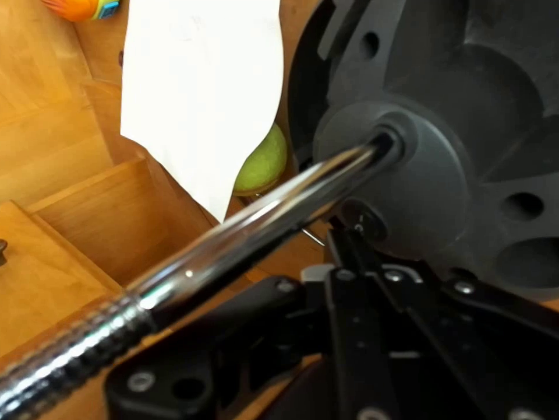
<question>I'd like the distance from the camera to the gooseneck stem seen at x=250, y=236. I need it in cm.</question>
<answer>11.1 centimetres</answer>
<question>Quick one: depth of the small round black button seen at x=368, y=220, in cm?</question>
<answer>17.5 centimetres</answer>
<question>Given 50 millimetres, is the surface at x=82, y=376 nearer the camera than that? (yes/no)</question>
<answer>no</answer>
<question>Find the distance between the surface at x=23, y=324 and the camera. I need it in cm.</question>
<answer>25.6 centimetres</answer>
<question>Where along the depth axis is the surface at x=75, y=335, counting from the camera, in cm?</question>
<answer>8.6 centimetres</answer>
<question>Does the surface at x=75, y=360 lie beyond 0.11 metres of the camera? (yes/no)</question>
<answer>no</answer>
